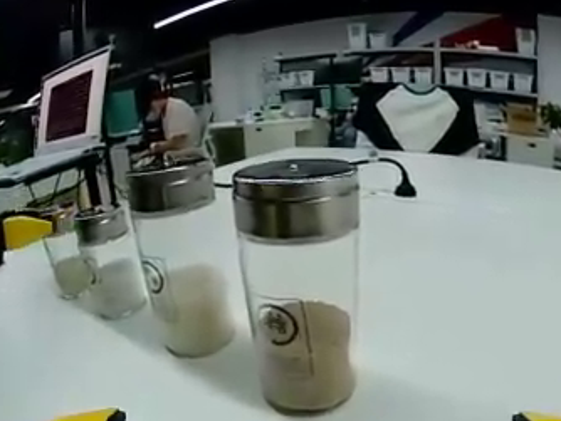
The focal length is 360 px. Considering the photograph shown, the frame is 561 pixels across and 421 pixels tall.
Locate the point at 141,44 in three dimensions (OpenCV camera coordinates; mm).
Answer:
(-916, -1101, 2012)

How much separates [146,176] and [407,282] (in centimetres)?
22.3

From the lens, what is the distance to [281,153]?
3.766 feet

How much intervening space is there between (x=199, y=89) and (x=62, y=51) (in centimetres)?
474.4

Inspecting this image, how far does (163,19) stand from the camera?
4.41 meters

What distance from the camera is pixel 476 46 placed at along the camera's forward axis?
13.168 ft

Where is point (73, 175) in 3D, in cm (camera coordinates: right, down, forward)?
(-62.0, -12.3, 92.8)

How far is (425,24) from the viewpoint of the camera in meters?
4.36

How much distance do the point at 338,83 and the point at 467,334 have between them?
13.106 feet

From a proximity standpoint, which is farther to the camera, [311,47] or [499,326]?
[311,47]

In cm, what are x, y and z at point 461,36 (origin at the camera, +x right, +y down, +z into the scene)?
(242.8, -257.6, 411.1)

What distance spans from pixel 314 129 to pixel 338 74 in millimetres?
721

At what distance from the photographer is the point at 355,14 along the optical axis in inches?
188.32

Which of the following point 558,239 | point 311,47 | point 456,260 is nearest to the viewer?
point 456,260

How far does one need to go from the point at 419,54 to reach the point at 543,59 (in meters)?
1.79

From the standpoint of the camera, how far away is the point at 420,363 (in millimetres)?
187

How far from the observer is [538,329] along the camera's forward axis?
19.5 cm

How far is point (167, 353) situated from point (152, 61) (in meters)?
2.35

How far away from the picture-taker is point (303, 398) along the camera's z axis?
156 mm

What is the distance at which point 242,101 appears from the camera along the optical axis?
6.21 m

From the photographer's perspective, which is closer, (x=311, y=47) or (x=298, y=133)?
(x=298, y=133)

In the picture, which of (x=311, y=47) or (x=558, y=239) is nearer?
(x=558, y=239)

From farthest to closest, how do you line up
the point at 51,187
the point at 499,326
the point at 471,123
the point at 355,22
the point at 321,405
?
the point at 355,22, the point at 471,123, the point at 51,187, the point at 499,326, the point at 321,405
